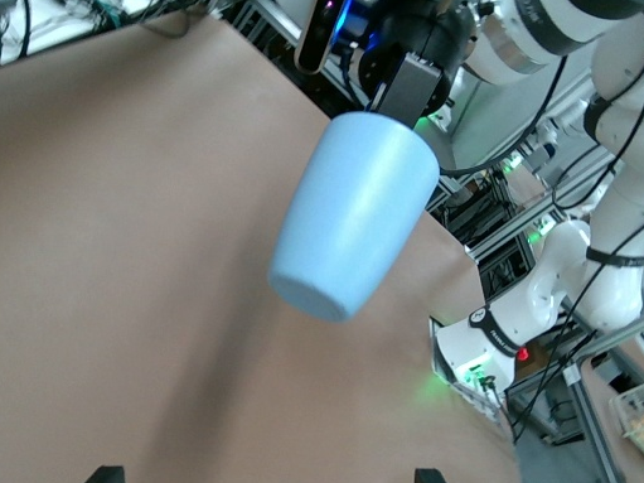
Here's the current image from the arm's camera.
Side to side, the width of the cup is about 3 inches.
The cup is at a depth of 11 inches.
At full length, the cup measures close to 5 inches.
